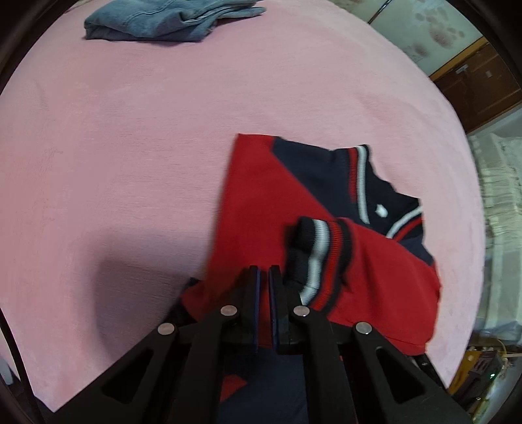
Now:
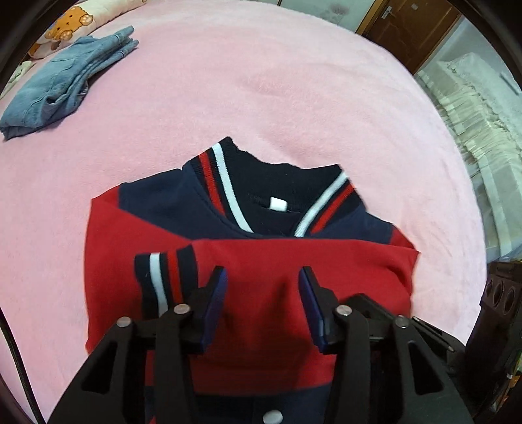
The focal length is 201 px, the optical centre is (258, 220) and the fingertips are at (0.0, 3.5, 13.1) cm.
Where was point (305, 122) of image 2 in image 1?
[399, 154]
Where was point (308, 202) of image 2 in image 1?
[395, 217]
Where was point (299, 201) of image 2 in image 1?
[390, 214]
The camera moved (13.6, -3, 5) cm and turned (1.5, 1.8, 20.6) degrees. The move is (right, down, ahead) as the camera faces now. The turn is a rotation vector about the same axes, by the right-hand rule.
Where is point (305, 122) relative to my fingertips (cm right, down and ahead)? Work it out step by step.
In image 1: (399, 154)
Lens distortion: too large to triangulate
Depth ≈ 20.0 cm
Right of the camera ≈ 5.2 cm
Down from the camera ≈ -11.0 cm
Offset = (right, down, depth) - fingertips = (5.2, -11.0, 20.0) - (0.0, 3.5, 13.1) = (5.2, -14.5, 6.9) cm
Would the fingertips close on that exact spot? no
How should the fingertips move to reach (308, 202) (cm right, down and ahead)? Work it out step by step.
In image 1: (395, 217)
Lens distortion: too large to triangulate
Depth ≈ 14.4 cm
Right of the camera ≈ 3.7 cm
Down from the camera ≈ -1.4 cm
Offset = (right, down, depth) - fingertips = (3.7, -1.4, 14.4) - (0.0, 3.5, 13.1) = (3.7, -4.9, 1.3) cm
Would the fingertips close on that exact spot? no
